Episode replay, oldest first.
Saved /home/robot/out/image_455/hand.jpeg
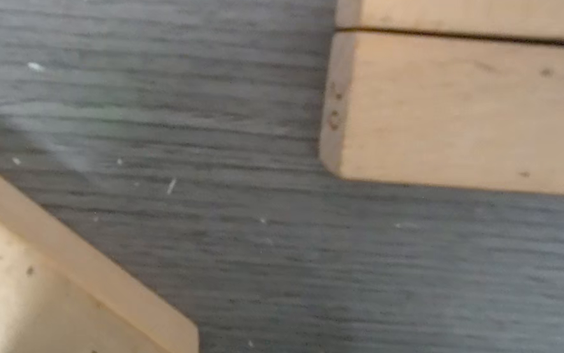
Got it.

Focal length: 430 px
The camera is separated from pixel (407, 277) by 10.5 centimetres.
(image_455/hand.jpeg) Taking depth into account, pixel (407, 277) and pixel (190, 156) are 5.5 centimetres apart.
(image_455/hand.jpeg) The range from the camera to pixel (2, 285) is 7.7 centimetres.
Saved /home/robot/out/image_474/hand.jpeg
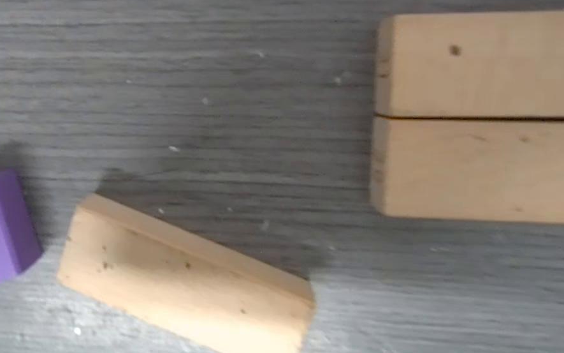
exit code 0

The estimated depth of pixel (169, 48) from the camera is 12.4 centimetres.
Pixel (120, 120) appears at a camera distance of 12.7 centimetres.
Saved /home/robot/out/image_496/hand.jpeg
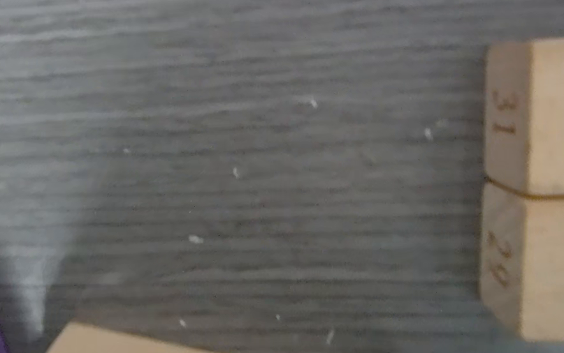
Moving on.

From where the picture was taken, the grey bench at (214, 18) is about 8.5 centimetres away.
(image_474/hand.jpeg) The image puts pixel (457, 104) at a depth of 12.0 centimetres.
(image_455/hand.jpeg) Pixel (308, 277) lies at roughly 10.1 centimetres from the camera.
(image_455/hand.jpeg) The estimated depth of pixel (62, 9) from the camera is 7.6 centimetres.
